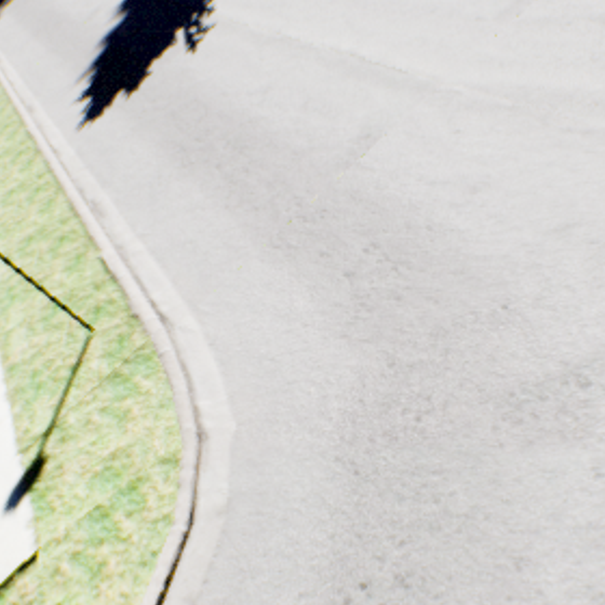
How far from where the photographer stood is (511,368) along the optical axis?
16.7ft

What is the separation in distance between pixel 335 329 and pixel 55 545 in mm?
3307

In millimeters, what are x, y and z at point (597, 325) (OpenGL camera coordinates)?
(2174, -173, -4912)

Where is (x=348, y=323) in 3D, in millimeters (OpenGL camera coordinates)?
(453, -203, -6419)

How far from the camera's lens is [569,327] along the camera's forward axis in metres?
5.04

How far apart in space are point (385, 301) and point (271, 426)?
154 cm

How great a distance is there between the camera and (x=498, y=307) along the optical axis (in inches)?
218

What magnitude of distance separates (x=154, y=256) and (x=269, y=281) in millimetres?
2480

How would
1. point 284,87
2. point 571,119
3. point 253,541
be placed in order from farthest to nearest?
point 284,87 > point 571,119 > point 253,541

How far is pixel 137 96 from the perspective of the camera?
14174 mm

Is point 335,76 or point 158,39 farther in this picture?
point 158,39

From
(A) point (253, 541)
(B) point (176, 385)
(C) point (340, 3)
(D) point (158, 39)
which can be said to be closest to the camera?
(A) point (253, 541)

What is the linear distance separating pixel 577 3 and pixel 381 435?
5.64 metres

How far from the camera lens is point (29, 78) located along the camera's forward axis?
802 inches

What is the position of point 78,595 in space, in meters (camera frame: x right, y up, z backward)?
(-1.89, -2.51, -5.97)

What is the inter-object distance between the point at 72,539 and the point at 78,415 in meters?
1.61

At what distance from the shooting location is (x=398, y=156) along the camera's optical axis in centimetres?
777

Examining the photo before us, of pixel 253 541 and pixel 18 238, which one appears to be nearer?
pixel 253 541

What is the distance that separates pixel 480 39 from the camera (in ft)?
27.6

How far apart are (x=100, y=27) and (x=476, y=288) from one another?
56.4 ft

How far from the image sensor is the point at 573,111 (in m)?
6.60

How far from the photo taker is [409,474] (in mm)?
4993

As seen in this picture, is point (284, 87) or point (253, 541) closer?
point (253, 541)
